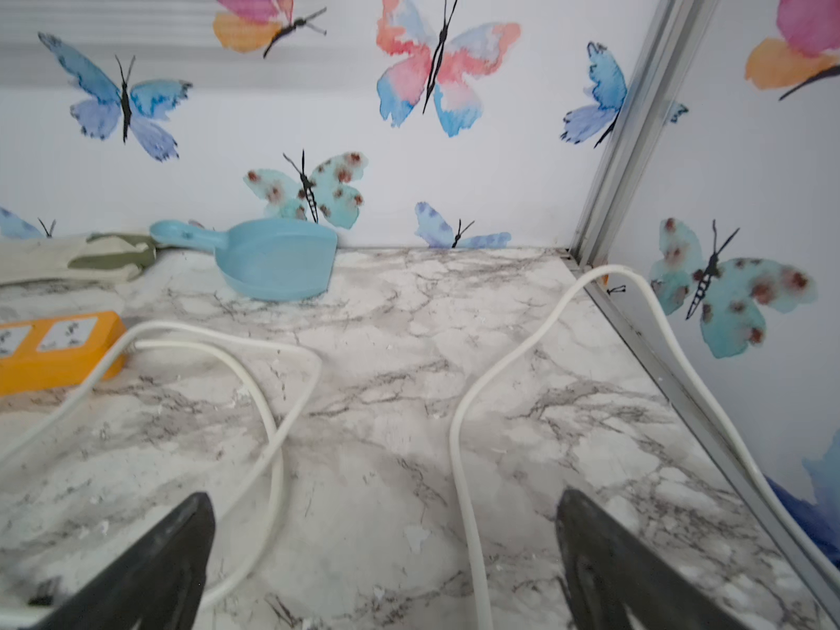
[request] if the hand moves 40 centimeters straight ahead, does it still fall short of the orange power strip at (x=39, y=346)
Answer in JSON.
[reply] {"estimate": false}
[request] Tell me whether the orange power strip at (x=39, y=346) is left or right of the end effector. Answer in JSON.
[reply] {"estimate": "left"}
